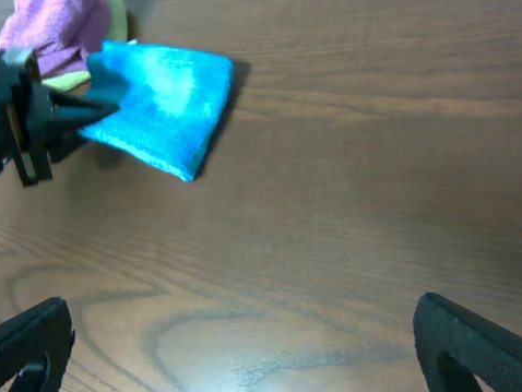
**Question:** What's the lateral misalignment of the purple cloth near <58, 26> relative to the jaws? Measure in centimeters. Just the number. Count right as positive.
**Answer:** -21.1

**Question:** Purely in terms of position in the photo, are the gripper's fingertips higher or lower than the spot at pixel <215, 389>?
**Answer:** higher

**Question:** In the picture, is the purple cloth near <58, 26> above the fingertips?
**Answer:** yes

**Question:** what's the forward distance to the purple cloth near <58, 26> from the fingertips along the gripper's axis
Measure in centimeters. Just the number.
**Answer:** 38.3

